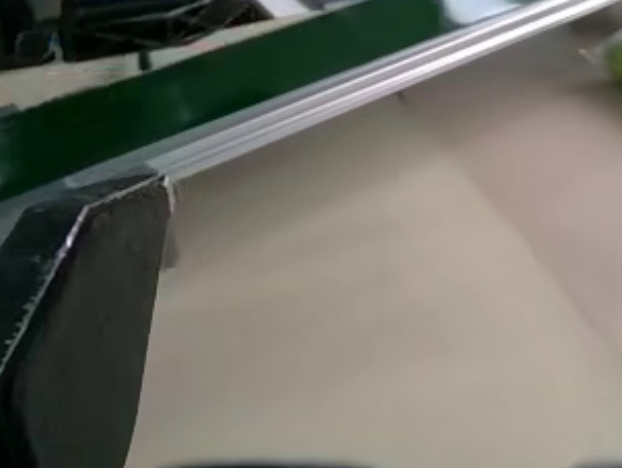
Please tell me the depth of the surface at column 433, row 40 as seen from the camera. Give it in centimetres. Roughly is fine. 40
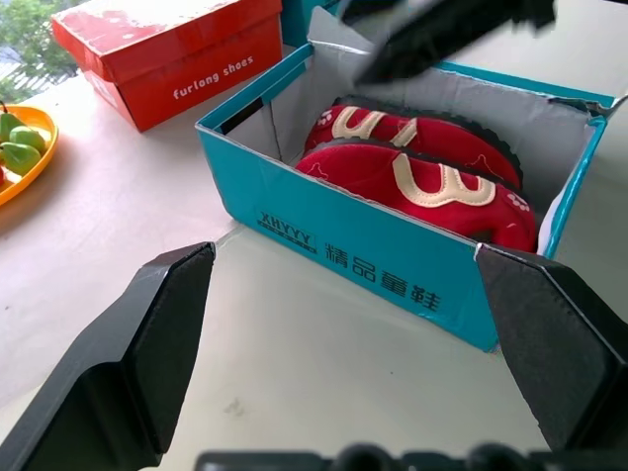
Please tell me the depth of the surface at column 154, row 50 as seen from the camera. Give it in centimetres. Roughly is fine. 38
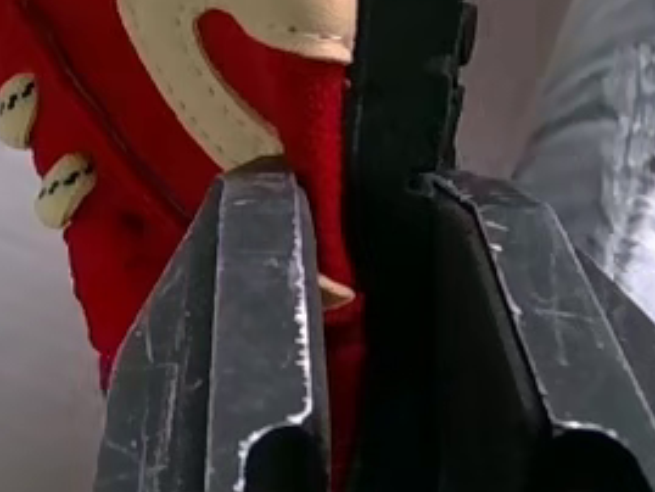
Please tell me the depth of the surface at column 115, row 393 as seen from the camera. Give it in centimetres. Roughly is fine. 7
